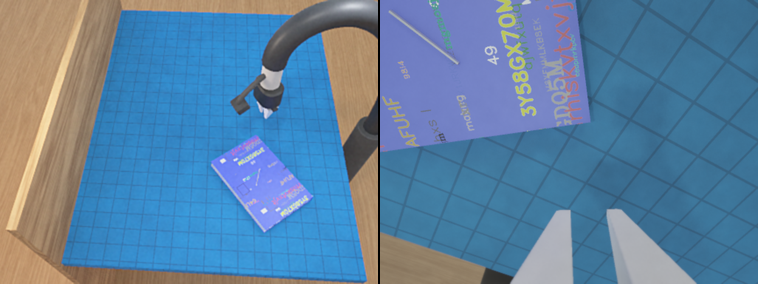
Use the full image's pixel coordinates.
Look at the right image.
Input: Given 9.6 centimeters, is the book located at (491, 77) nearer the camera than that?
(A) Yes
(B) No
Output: B
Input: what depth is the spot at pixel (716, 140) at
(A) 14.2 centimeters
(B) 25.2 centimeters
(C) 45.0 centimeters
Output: B
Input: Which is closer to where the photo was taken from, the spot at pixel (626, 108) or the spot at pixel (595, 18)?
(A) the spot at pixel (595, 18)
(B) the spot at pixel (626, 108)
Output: A
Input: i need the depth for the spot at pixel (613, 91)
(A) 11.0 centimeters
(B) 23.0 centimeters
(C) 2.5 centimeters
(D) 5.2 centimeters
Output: B
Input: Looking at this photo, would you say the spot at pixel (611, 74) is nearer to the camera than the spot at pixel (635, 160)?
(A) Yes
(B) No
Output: A
